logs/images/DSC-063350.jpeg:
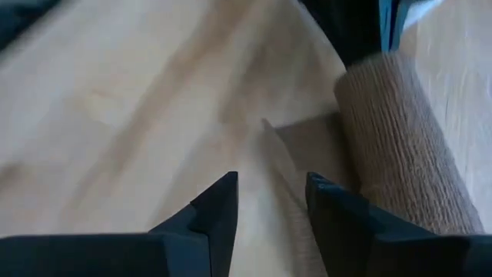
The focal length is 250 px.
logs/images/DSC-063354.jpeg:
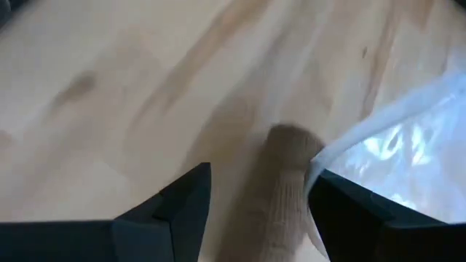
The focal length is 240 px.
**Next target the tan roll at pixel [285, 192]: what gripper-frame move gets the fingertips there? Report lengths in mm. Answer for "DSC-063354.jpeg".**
right by 27, down by 52, forward by 58

